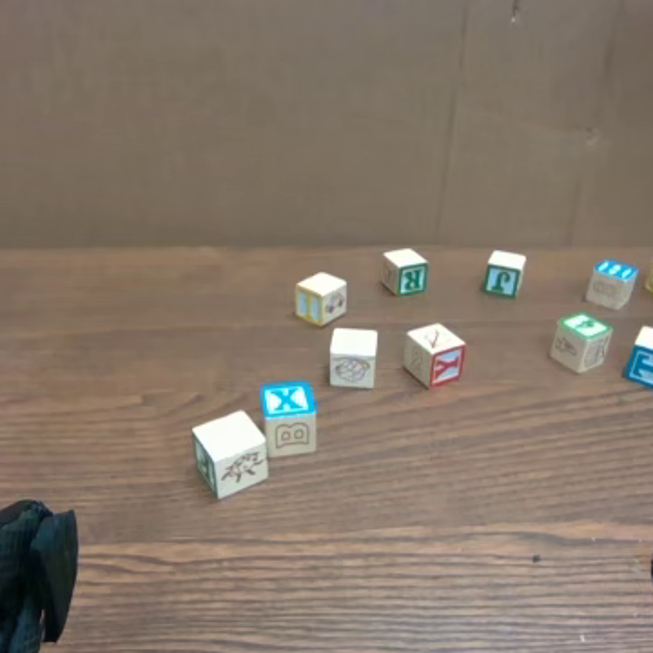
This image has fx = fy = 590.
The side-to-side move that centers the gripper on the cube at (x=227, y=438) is 0.062 m to the left.
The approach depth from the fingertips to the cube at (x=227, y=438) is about 0.186 m.
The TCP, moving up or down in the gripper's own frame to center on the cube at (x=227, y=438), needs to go 0.119 m down.
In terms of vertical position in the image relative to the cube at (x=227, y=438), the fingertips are further down.
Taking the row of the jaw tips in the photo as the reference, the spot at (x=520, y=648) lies below it.
